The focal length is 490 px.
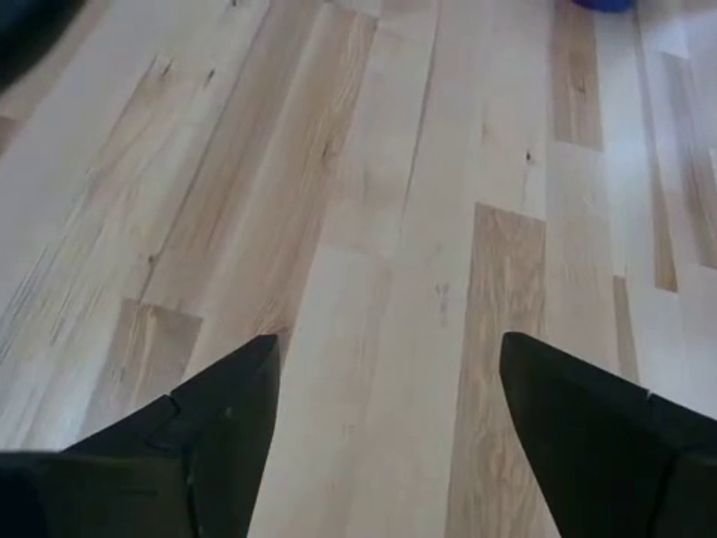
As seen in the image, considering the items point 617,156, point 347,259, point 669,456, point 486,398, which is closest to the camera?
point 669,456

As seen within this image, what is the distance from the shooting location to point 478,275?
27.8cm

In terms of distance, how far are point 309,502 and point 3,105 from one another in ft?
0.893

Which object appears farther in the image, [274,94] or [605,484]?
[274,94]

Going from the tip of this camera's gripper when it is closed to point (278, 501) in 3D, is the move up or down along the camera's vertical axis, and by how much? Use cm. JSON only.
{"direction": "down", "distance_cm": 8.0}

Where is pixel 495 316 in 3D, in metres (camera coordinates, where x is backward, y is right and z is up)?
(-0.268, 0.075, -0.026)

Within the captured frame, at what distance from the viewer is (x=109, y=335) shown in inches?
8.80

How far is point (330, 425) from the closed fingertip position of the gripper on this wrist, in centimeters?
12.9

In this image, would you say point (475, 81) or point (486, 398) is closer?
point (486, 398)

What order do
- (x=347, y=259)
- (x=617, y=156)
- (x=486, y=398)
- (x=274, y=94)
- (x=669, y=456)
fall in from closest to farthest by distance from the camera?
(x=669, y=456), (x=486, y=398), (x=347, y=259), (x=274, y=94), (x=617, y=156)

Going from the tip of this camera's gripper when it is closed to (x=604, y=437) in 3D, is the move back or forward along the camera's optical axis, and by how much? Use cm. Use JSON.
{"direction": "back", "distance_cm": 3.8}

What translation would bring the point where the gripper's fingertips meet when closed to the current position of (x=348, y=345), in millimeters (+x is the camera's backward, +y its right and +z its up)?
(-134, -13, -19)

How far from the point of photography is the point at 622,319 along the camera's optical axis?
0.930 feet

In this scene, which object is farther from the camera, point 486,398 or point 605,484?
point 486,398

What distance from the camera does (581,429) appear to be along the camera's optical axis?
77 mm

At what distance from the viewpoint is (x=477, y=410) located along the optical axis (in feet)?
0.792

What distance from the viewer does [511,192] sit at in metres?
0.312

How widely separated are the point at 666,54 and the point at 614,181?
0.570 ft

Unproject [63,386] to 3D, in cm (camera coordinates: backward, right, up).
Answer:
(-20.9, -13.0, -5.2)

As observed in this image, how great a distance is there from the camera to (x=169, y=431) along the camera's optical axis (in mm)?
62

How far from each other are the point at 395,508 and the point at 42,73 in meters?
0.311

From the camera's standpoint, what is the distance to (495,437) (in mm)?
237

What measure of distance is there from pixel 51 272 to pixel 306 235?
128mm

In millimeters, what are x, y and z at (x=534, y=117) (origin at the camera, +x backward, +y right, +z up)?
(-348, 125, 109)

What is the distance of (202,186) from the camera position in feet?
0.886

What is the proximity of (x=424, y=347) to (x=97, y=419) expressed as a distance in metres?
0.156

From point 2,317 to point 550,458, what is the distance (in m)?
0.238
